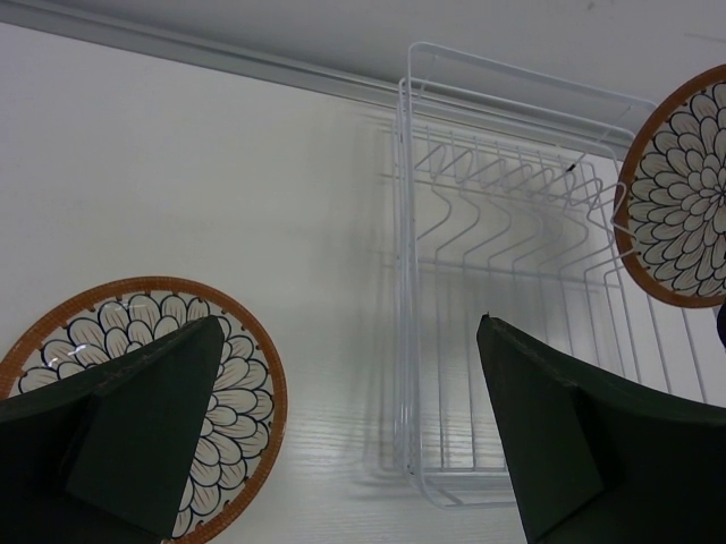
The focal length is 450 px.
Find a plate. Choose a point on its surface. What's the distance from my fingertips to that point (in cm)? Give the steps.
Where the fingertips would meet: pixel (347, 327), depth ≈ 14.9 cm
Plate: pixel (669, 220), depth ≈ 39.2 cm
Forward = object depth - fingertip depth = 39.2 - 14.9 = 24.3 cm
Right of the fingertips ≈ 27.6 cm
Down from the fingertips ≈ -6.5 cm
Distance = sqrt(forward^2 + right^2 + down^2) = sqrt(24.3^2 + 27.6^2 + (-6.5)^2) = 37.3 cm
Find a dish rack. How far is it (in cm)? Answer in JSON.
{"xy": [505, 203], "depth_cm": 53.5}
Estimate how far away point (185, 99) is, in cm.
46.6
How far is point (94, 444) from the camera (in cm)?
8.0
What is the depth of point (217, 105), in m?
0.47
